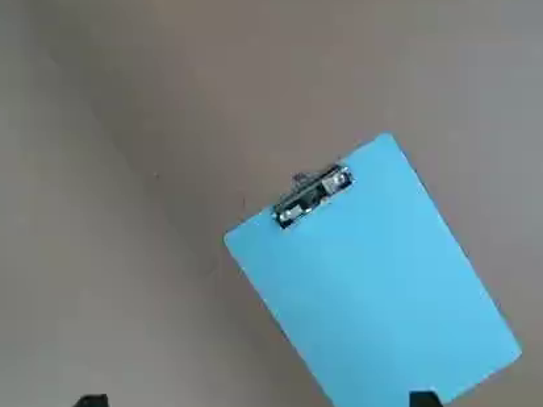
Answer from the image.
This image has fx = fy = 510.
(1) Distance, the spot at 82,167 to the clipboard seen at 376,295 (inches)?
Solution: 14.3 in
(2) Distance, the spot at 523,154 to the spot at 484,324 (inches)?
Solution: 7.8 in
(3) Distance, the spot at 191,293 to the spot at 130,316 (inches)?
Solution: 3.0 in
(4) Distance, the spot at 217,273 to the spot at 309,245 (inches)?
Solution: 4.3 in
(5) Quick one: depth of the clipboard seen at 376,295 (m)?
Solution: 0.580 m
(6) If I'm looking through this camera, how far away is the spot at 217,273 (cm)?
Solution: 58.1 cm
